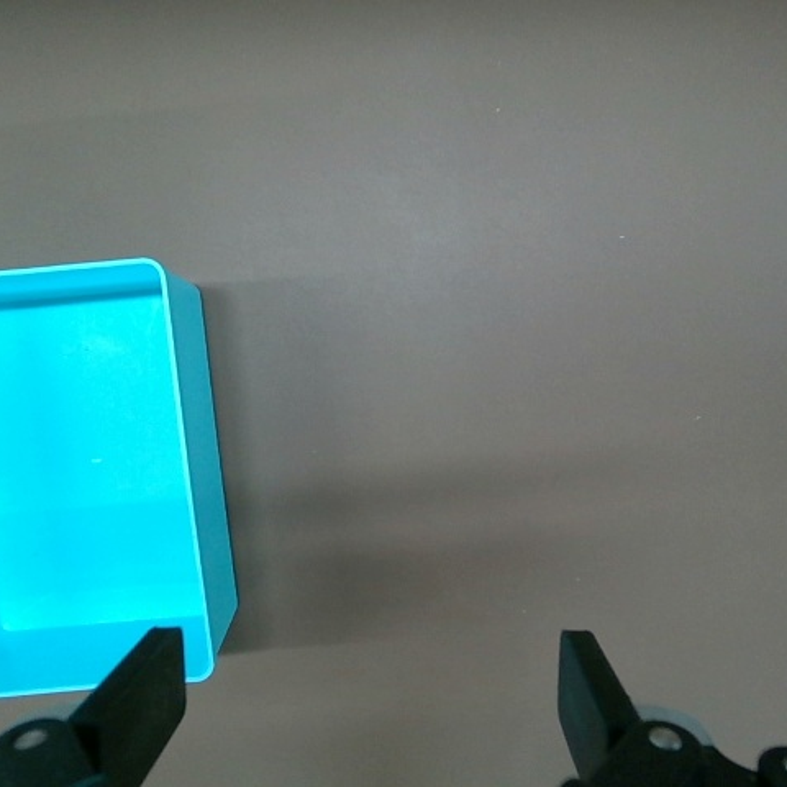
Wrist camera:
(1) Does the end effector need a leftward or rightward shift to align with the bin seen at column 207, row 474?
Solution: Left.
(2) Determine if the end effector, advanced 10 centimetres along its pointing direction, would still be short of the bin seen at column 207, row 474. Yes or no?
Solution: Yes.
